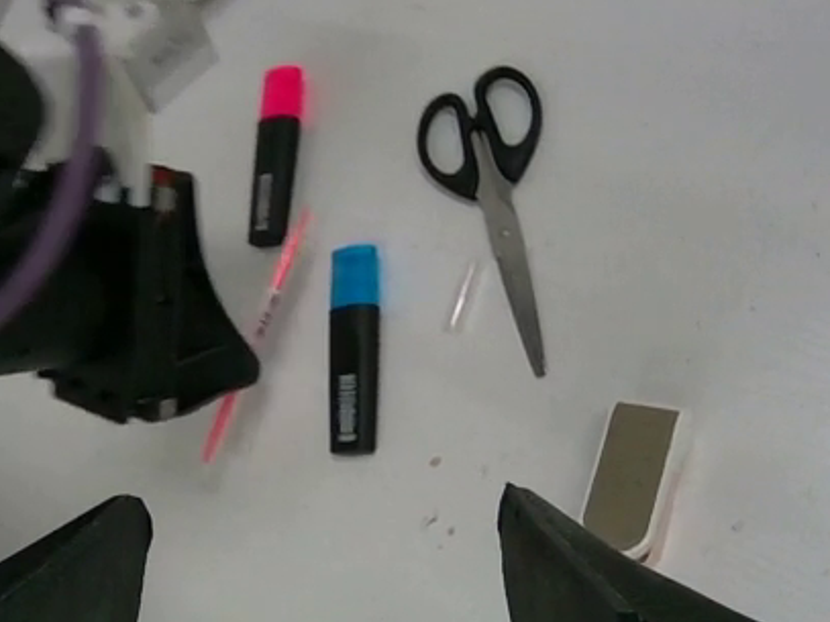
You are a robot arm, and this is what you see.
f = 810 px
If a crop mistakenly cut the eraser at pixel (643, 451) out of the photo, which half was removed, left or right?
right

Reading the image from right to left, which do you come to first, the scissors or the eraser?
the eraser

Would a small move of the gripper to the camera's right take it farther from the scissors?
no

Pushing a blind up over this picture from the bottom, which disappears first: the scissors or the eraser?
the eraser

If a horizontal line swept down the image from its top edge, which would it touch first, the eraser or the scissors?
the scissors

